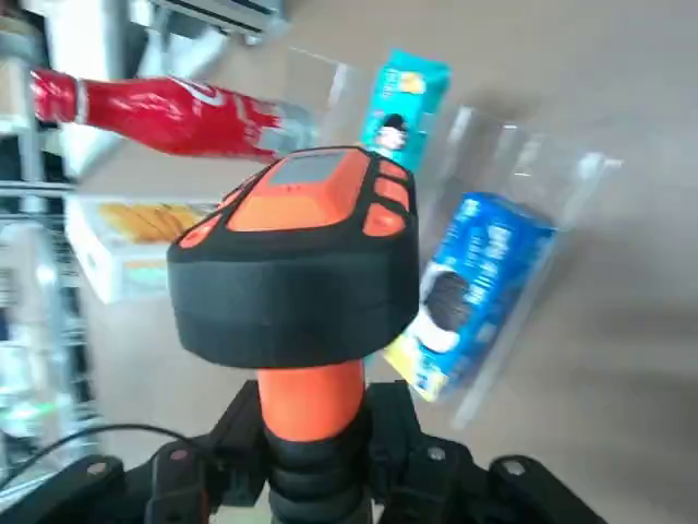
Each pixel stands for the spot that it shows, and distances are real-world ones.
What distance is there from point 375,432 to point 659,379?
1.035 feet

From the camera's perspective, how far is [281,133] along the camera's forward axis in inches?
12.85

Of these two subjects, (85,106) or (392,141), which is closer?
(85,106)

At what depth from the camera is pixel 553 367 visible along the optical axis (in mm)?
378

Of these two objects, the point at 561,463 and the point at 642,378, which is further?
the point at 561,463

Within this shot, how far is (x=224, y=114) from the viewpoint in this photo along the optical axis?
292 mm

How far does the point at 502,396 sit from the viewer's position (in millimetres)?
416

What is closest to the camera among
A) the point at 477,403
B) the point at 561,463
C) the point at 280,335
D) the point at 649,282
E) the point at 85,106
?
the point at 280,335

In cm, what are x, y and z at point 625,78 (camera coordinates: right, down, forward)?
(21.0, -14.5, 32.2)

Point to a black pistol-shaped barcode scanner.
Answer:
(296,257)

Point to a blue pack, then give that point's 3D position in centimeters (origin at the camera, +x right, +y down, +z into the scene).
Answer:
[480, 286], at (10.0, 1.6, 33.0)

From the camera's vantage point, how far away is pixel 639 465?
0.338 meters

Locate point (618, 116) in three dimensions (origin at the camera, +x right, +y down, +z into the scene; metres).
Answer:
(0.208, -0.117, 0.327)

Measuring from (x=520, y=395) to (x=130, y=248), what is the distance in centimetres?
35.9

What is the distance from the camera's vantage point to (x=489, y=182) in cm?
40.5

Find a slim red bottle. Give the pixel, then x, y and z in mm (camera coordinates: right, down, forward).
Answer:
[165, 112], at (-121, -99, 271)

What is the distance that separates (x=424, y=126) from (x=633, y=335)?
0.768 feet

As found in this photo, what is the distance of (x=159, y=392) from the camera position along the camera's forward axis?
3.391 feet

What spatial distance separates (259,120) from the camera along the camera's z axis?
312mm

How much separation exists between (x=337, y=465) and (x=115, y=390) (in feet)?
4.700
